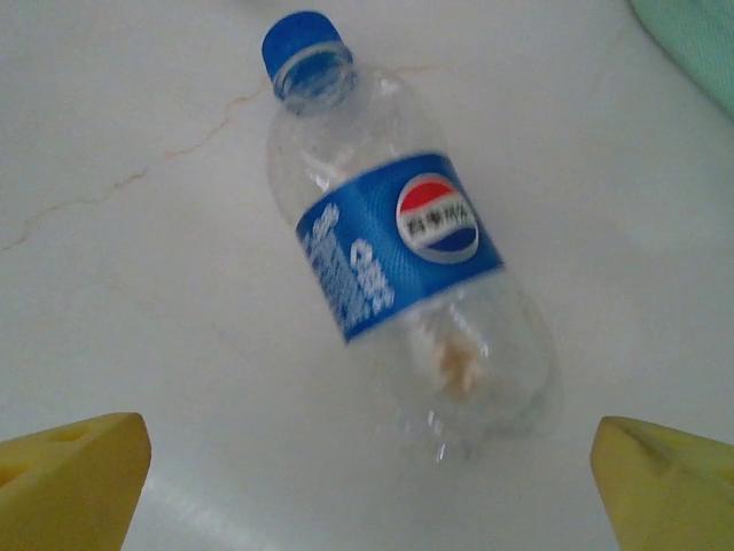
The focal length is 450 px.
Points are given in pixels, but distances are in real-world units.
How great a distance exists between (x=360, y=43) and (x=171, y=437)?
18.6 cm

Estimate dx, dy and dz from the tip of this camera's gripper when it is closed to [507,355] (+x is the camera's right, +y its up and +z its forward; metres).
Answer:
(0.037, 0.012, 0.027)

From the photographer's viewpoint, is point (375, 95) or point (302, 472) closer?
point (375, 95)

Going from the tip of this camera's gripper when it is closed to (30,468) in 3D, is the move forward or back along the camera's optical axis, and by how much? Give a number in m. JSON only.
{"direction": "back", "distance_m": 0.025}

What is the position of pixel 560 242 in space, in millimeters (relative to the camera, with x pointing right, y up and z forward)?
(76, 13, 173)

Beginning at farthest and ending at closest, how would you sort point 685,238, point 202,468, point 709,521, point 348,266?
point 202,468 → point 685,238 → point 348,266 → point 709,521

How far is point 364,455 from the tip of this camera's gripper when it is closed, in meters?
0.093

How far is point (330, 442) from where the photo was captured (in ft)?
0.593

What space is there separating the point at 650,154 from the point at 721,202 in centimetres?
3.1

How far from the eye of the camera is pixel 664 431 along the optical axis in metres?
0.083

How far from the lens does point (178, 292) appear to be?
0.194m

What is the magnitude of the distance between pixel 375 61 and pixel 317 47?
0.136 ft

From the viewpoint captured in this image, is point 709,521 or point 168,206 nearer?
point 709,521

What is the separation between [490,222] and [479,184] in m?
0.016

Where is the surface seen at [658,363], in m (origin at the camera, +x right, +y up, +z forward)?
(0.109, -0.033, 0.165)

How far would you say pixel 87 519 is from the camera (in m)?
0.076

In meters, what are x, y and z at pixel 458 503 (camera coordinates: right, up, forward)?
(0.036, -0.088, 0.172)

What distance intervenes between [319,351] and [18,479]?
123 millimetres

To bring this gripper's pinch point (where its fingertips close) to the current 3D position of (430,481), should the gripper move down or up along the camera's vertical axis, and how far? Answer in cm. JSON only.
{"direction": "down", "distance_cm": 4.6}

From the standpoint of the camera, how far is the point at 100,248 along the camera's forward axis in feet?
0.660

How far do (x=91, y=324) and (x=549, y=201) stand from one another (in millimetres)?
202

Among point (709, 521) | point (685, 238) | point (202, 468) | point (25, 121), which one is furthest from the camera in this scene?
point (25, 121)

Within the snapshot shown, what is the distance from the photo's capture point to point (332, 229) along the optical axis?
5.18 inches

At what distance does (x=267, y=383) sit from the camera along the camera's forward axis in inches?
7.33

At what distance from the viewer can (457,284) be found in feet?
0.403

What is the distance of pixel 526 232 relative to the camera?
0.176 metres

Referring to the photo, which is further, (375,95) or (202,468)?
(202,468)
